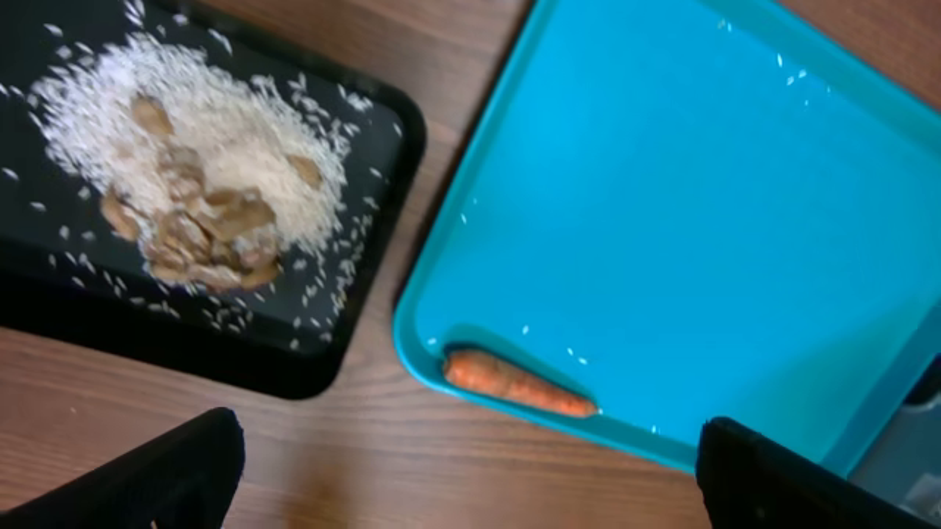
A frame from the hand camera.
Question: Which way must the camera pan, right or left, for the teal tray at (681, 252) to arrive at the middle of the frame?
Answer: right

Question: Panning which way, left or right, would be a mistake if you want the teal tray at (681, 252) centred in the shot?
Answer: left

